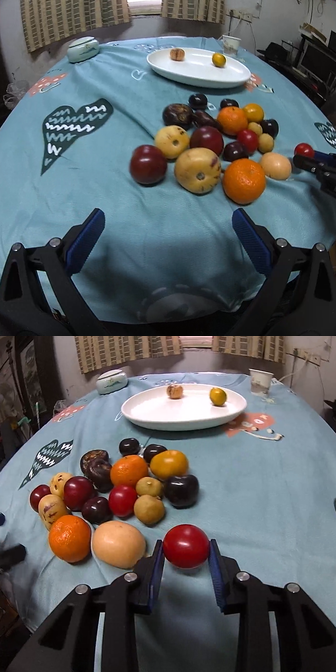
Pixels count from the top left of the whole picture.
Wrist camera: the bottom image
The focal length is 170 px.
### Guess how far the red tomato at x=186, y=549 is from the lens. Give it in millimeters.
It's roughly 101 mm from the lens.

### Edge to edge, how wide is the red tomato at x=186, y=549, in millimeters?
About 30 mm, judging by the image.

